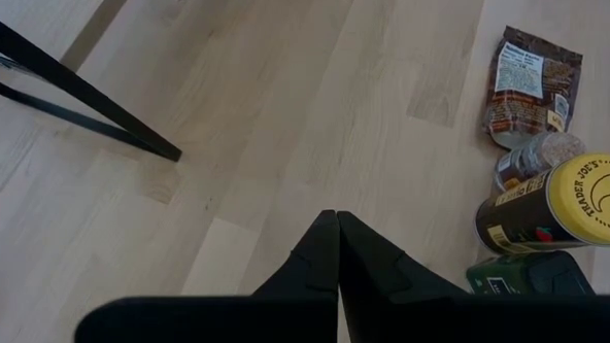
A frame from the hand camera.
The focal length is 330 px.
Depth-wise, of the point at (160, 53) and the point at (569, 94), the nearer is the point at (569, 94).
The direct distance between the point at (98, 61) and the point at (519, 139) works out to 0.41 meters.
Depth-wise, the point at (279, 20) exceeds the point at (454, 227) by 0.07 meters.
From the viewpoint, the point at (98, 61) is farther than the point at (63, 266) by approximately 0.06 meters.
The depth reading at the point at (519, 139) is 0.27 meters.
